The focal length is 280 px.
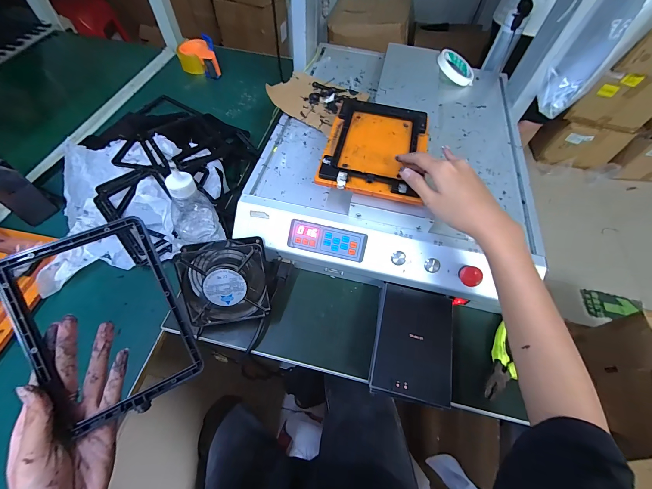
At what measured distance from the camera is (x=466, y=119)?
1.864 ft

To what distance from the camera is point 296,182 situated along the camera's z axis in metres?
0.454

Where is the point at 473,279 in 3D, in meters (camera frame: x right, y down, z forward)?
(0.206, 0.048, 0.391)

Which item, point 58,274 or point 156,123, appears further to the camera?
point 156,123

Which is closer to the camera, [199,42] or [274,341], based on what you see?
[274,341]

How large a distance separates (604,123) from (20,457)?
2396 mm

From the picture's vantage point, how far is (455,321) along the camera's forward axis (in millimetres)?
471

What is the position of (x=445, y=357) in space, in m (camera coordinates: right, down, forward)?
(0.164, 0.154, 0.382)

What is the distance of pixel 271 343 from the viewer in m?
0.440

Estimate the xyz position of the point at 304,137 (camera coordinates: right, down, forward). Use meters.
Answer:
(-0.040, -0.194, 0.511)

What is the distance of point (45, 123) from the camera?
1.007 metres

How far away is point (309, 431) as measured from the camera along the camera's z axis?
0.592 meters

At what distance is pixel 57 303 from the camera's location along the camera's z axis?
0.462 m

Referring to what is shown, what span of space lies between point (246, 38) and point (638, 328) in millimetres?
2247

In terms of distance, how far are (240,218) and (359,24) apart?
1.614 metres

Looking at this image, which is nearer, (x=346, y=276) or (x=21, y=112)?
(x=346, y=276)

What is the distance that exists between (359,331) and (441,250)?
0.176 m

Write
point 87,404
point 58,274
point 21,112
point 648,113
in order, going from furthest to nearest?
point 648,113
point 21,112
point 58,274
point 87,404

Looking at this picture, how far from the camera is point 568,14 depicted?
468mm

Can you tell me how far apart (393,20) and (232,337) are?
182.6 centimetres

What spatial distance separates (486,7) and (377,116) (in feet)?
6.056

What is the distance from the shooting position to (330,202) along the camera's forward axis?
438mm

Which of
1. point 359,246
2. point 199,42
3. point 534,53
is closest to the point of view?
point 359,246
